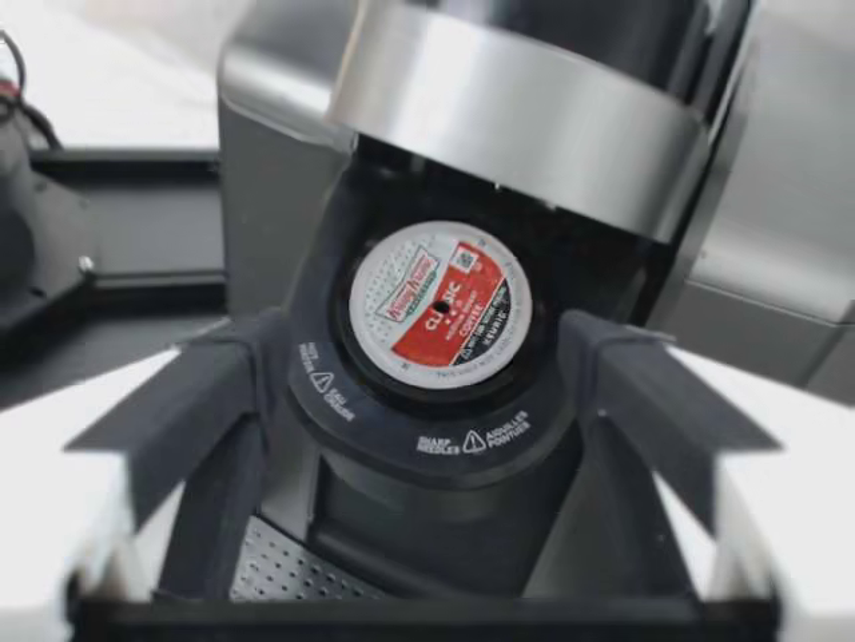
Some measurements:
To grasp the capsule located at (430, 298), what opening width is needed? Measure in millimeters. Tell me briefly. The capsule located at (430, 298) is approximately 51 millimeters in width.
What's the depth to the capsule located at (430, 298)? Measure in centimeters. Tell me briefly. Looking through the camera, the capsule located at (430, 298) is about 23.6 centimeters away.
